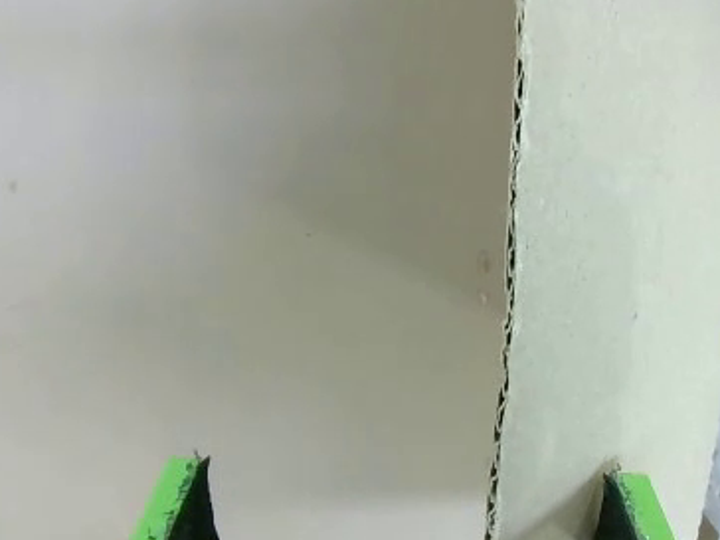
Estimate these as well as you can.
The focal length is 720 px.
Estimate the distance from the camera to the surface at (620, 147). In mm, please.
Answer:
~128 mm
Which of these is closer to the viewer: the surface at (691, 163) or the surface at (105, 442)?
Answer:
the surface at (691, 163)
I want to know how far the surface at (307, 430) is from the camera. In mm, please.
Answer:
~294 mm
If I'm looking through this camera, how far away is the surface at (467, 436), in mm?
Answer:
~304 mm
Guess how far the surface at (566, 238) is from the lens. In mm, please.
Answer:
~122 mm
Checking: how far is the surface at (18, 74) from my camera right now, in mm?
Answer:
~254 mm
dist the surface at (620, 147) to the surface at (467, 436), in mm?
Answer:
~200 mm
